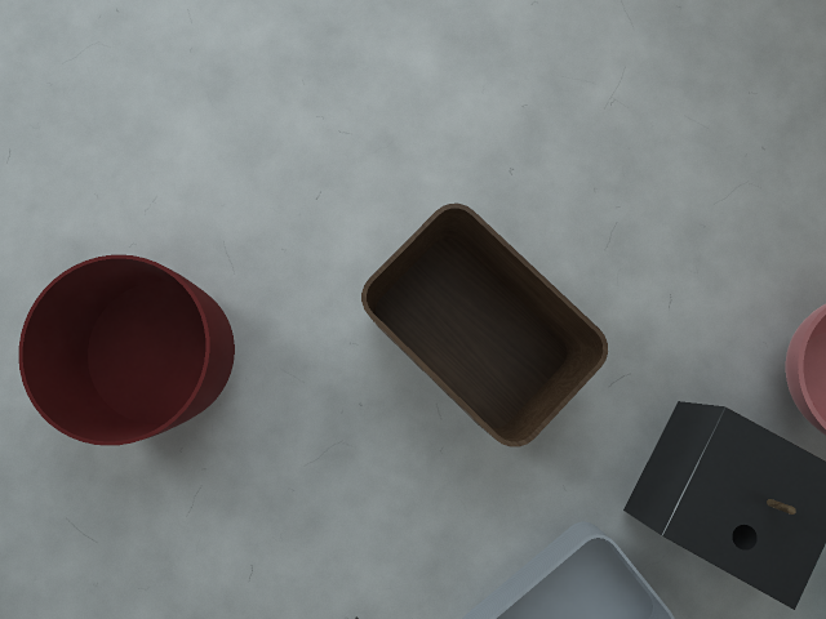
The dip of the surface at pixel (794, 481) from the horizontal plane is 0°.
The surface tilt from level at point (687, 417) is 90°.
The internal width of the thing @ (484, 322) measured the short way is 3.4 in.
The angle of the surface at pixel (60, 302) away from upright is 3°.
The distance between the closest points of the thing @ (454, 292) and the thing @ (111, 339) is 4.0 in.
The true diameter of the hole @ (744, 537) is 0.6 in.
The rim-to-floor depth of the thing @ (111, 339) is 2.6 in.
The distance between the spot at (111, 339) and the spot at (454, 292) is 10.4 in.
